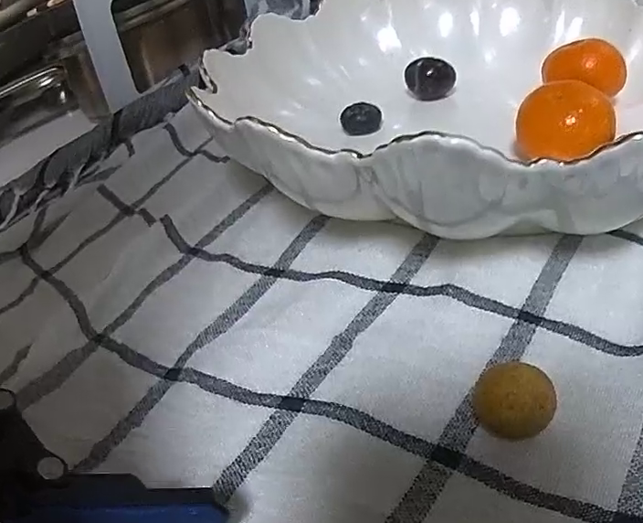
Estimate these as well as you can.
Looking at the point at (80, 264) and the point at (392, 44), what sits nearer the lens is the point at (80, 264).
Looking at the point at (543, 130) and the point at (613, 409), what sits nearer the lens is the point at (613, 409).
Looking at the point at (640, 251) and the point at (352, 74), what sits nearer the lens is the point at (640, 251).
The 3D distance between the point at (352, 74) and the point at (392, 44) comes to 4.0 cm.
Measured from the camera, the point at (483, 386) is 15.0 cm away.
